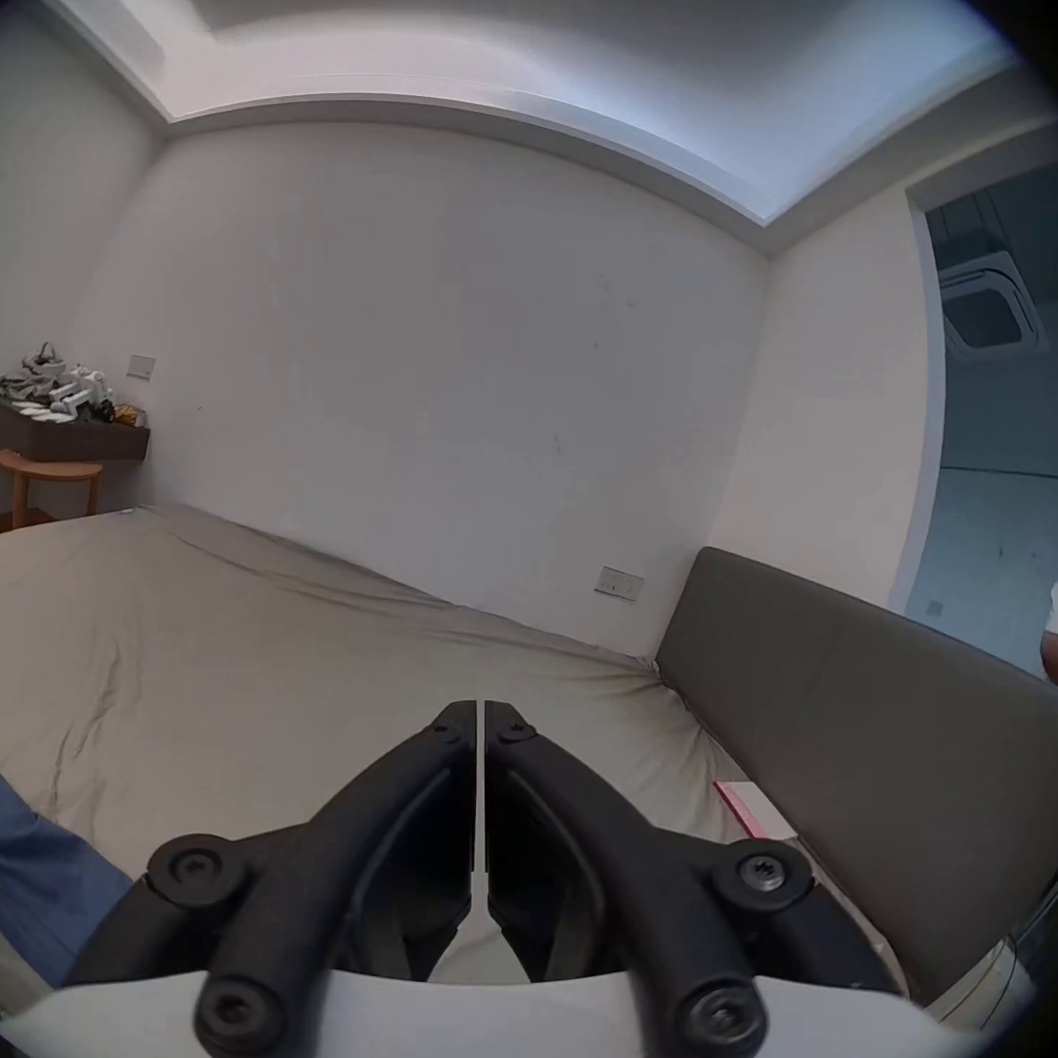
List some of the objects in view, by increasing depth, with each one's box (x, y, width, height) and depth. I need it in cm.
1. pink and white book: [714, 781, 83, 60], 59.4 cm
2. white wall socket: [595, 567, 49, 35], 143.0 cm

